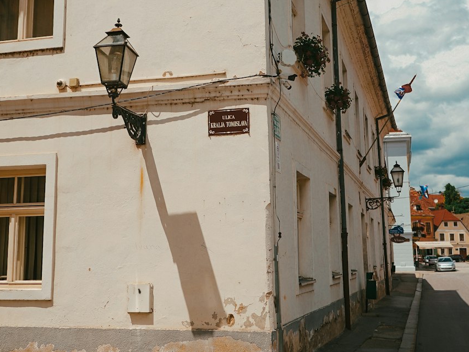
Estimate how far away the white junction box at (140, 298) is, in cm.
737.1
